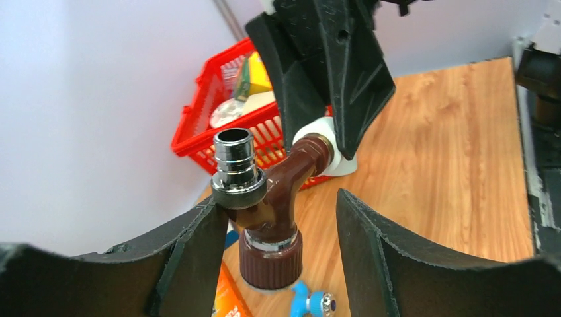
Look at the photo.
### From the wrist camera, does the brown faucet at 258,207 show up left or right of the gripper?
left

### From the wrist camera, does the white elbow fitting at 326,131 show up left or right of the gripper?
right

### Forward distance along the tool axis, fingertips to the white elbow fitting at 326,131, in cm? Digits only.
6.0

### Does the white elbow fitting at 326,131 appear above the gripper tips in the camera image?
yes

